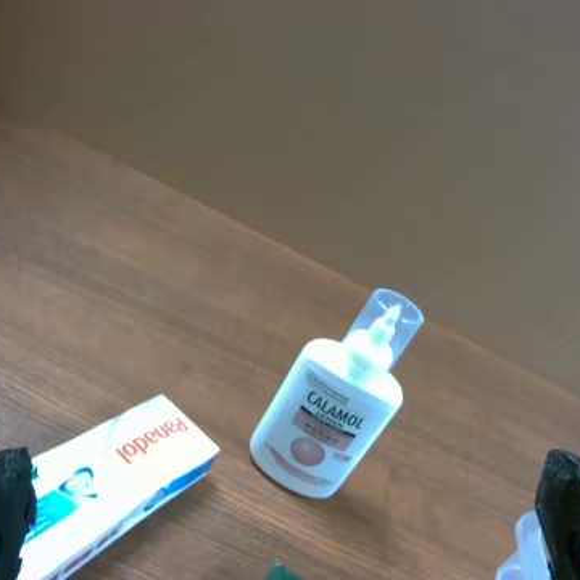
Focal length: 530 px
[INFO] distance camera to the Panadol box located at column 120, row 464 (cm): 25.2
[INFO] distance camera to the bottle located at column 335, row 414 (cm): 28.9
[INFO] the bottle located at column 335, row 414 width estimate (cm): 6.2
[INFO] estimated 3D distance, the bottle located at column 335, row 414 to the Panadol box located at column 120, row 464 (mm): 115
